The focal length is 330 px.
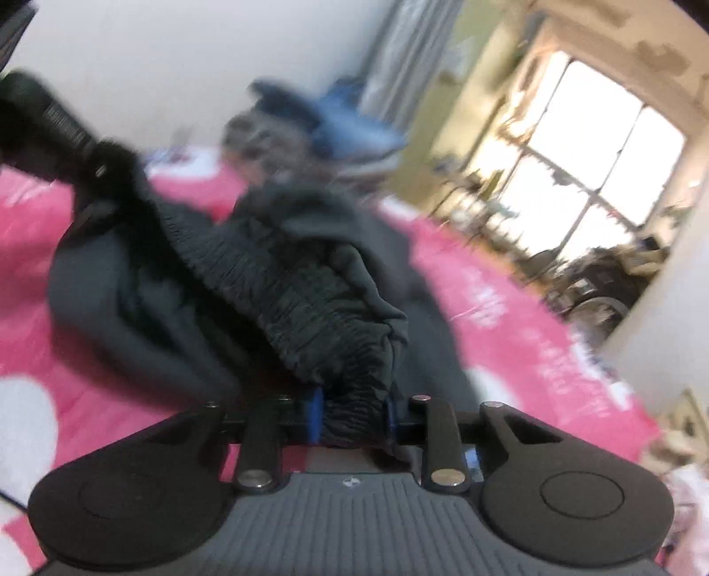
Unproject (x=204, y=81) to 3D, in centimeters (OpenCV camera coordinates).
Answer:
(-54.8, -81.7, 91.9)

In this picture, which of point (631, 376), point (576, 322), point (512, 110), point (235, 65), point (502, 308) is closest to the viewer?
point (502, 308)

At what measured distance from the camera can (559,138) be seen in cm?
228.3

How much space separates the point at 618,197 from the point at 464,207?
149.8 centimetres

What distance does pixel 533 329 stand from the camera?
1.587 ft

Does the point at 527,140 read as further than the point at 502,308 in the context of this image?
Yes

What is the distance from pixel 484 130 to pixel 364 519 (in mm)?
2570

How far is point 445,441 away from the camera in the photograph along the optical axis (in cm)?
7.1

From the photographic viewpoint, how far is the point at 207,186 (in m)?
0.391

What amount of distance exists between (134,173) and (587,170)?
3.212m

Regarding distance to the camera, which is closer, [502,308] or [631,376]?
[502,308]

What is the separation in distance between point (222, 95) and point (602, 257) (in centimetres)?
205.6

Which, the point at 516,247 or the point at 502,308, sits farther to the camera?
the point at 516,247

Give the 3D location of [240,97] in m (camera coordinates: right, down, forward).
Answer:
(-0.453, -0.830, 1.081)

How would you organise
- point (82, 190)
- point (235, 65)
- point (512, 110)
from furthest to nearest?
point (512, 110)
point (235, 65)
point (82, 190)

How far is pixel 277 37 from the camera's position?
969 millimetres

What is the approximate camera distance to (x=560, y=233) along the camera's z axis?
2.503 meters

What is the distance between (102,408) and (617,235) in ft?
10.690

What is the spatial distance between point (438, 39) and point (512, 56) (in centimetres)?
88.0

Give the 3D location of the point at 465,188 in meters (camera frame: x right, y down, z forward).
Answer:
(0.661, -0.687, 1.809)

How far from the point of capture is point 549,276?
6.219ft

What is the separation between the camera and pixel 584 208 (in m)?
2.308

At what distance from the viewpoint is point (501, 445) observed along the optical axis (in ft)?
0.222
